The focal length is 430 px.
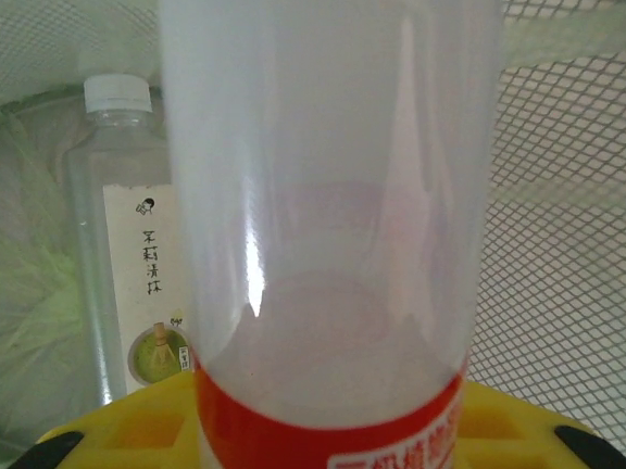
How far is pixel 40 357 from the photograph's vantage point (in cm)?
23.0

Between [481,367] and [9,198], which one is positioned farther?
[481,367]

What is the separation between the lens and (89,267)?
0.19 metres

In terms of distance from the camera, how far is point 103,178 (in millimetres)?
189

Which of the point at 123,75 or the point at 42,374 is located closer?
the point at 123,75

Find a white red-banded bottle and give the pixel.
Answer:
(332, 182)

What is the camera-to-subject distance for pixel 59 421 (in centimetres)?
23.5

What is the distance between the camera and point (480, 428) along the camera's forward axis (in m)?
0.07

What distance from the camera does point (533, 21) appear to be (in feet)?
0.89

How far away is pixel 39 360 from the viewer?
230 mm

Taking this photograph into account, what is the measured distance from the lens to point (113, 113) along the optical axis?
0.679 ft

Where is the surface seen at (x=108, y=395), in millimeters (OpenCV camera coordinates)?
(-96, 76, 200)

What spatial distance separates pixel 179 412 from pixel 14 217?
0.20 m

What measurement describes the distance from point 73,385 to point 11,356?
0.116 ft

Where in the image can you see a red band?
(277, 443)

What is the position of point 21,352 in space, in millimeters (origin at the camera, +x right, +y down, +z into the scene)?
(-155, 63, 226)

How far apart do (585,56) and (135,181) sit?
29.0cm

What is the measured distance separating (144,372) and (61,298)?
7.5 centimetres
